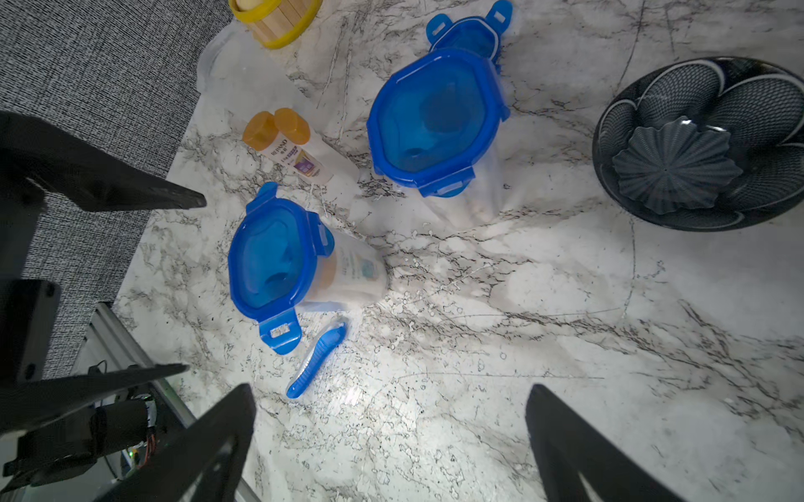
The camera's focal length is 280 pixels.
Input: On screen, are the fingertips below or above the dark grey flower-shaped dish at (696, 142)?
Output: In the photo, the fingertips are below the dark grey flower-shaped dish at (696, 142).
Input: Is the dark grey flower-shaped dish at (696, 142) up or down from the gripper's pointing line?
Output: Go up.
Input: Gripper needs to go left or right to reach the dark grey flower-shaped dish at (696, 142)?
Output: Right, no doubt.
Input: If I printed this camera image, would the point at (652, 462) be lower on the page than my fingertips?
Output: Yes.
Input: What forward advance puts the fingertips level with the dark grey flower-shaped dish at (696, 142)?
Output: Roughly 168 mm ahead of the tips.
